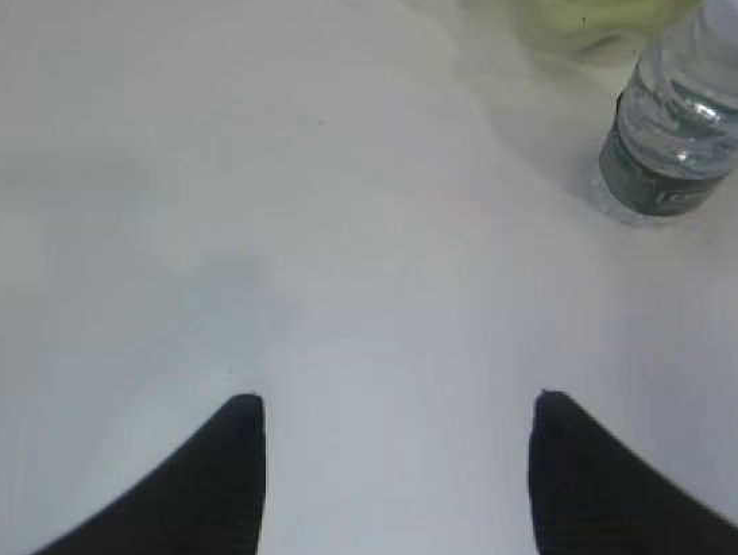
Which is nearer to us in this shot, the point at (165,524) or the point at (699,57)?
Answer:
The point at (165,524)
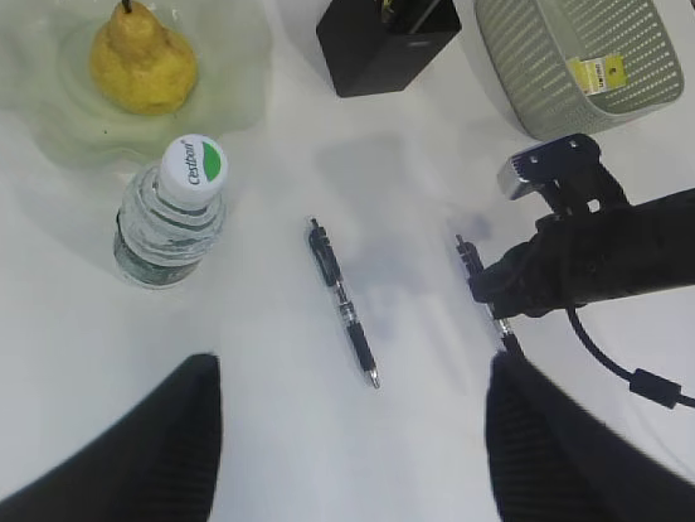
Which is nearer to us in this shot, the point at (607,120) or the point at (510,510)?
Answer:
The point at (510,510)
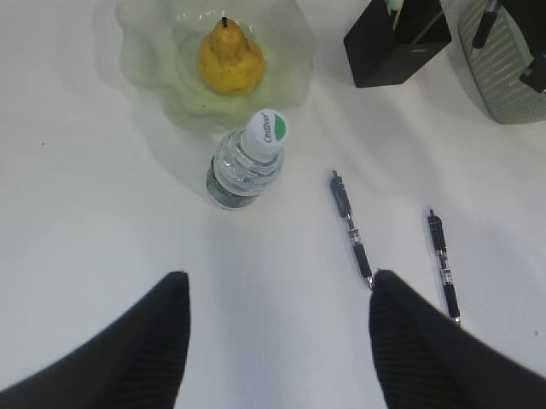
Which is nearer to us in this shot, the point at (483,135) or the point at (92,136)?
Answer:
The point at (92,136)
